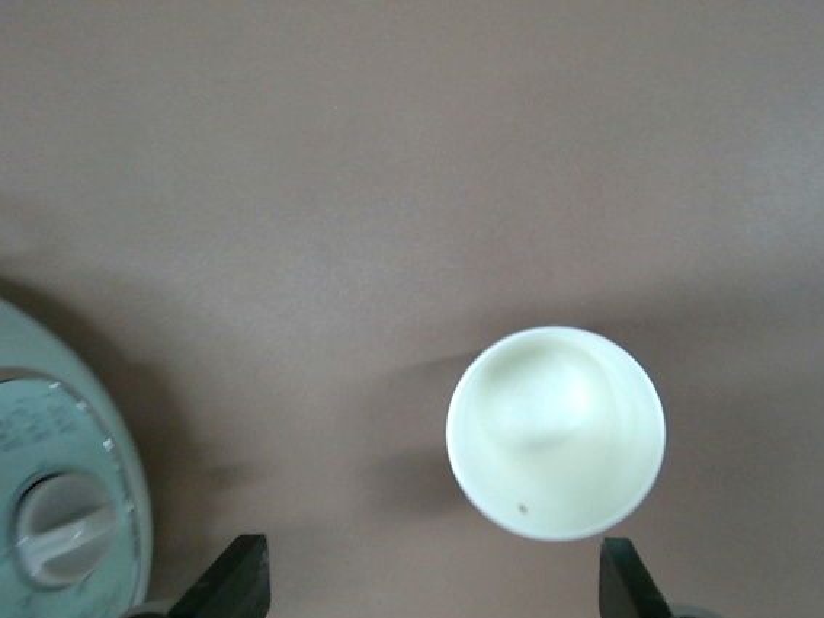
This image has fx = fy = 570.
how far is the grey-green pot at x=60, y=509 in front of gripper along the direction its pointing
about 36 mm
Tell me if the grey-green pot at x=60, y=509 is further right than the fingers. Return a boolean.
false
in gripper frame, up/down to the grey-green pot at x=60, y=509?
up by 4 mm
